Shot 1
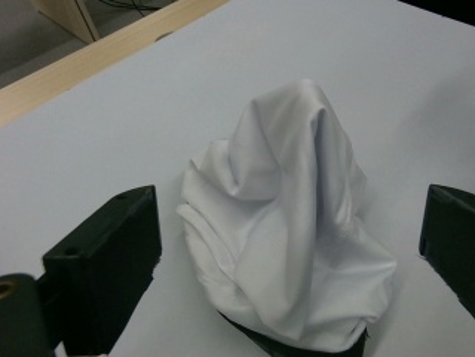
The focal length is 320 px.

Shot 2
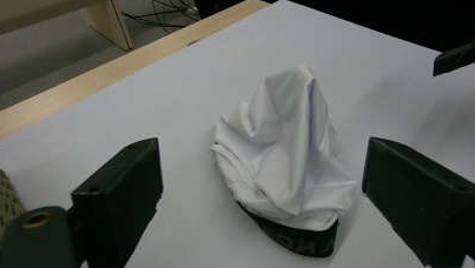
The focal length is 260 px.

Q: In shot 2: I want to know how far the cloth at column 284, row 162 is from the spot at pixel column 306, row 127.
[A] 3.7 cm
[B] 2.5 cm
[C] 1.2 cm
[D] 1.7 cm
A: A
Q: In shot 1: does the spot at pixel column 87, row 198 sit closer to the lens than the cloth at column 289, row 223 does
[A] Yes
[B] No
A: B
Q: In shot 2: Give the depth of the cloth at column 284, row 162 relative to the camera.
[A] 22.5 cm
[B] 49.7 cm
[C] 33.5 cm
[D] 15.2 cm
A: A
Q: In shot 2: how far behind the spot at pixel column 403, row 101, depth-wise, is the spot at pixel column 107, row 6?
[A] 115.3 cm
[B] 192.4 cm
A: A
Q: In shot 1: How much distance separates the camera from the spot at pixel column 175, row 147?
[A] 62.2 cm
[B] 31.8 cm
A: B
